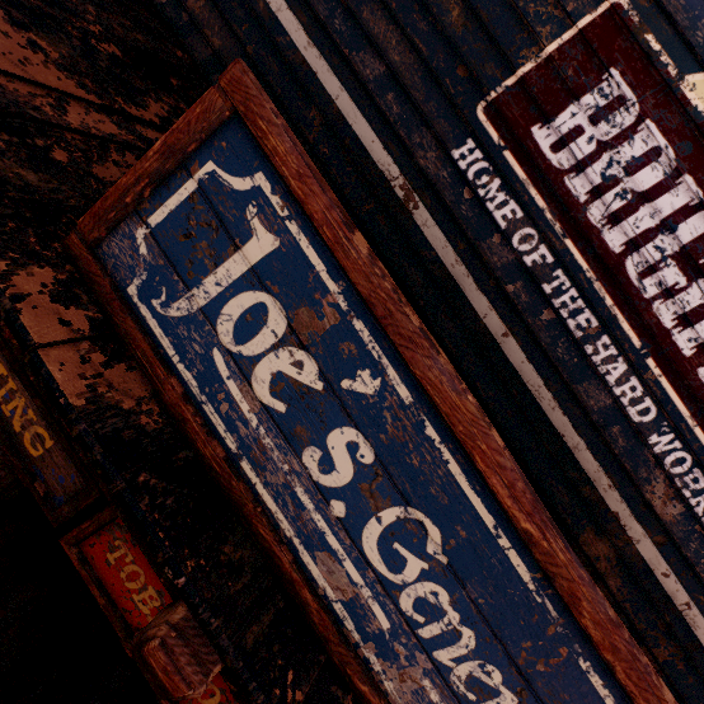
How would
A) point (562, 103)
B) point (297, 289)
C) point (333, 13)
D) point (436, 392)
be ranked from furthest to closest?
point (333, 13) > point (562, 103) > point (297, 289) > point (436, 392)

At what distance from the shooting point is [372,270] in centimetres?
123

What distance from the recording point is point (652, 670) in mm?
1171

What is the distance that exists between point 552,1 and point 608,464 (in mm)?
3217

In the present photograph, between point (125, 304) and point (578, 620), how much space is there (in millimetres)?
1781

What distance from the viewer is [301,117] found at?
10.7 feet

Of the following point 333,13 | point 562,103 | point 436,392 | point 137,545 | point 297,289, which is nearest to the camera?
point 436,392

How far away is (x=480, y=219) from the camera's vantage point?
3.05 metres

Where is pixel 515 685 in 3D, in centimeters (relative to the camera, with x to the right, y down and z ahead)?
(52, 107, 127)

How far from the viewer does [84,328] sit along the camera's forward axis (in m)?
1.35

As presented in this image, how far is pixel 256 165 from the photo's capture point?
1.30 metres

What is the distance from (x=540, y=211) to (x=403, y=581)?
2662 mm

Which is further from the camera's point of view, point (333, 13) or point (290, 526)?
point (333, 13)

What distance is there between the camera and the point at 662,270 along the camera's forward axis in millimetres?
2821

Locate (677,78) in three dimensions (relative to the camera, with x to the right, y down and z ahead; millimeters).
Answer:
(2081, -1746, 2723)

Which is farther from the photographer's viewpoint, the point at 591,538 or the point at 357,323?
the point at 591,538

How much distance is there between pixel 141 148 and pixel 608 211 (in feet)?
9.70

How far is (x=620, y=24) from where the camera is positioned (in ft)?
9.11

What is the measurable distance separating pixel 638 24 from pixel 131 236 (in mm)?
3383

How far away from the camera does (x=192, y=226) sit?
137 cm

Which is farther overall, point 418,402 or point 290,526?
point 290,526

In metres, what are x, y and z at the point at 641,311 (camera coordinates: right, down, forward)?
(1.99, -0.27, 2.87)

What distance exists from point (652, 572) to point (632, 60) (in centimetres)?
356
